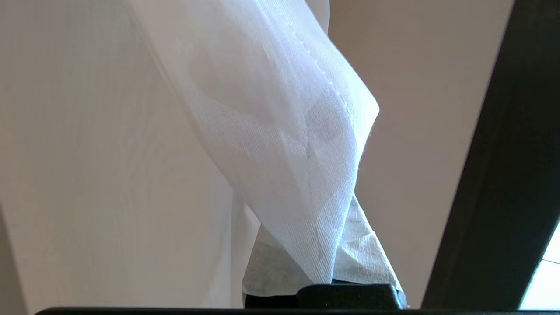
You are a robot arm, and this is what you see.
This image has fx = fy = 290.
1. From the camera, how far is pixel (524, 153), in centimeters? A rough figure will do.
approximately 25 cm
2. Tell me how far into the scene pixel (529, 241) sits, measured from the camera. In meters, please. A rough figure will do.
approximately 0.28 m
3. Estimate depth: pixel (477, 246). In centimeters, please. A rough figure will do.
approximately 29 cm
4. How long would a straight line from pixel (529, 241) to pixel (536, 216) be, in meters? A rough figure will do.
approximately 0.03 m
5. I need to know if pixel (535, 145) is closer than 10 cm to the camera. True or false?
false
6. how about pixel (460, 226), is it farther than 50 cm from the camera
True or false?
false
